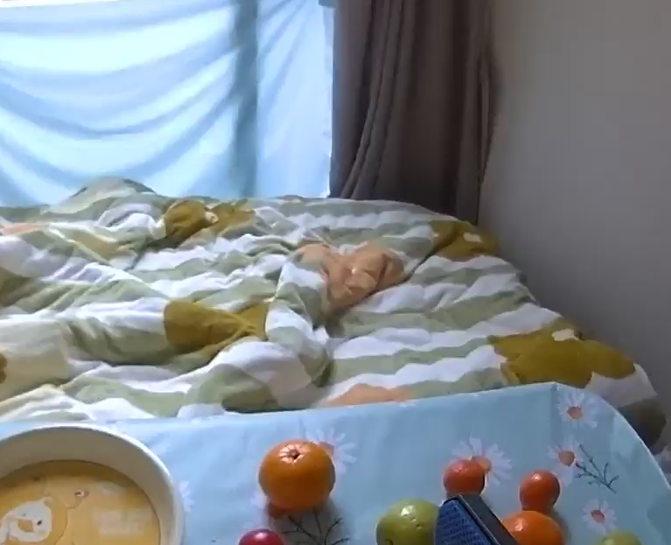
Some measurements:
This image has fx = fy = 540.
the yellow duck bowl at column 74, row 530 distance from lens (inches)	13
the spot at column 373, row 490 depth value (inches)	17
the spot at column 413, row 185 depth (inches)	65
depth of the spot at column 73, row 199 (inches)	50
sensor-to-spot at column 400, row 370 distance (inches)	33
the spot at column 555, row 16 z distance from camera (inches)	45
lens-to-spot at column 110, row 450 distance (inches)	15
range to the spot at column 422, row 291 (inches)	43
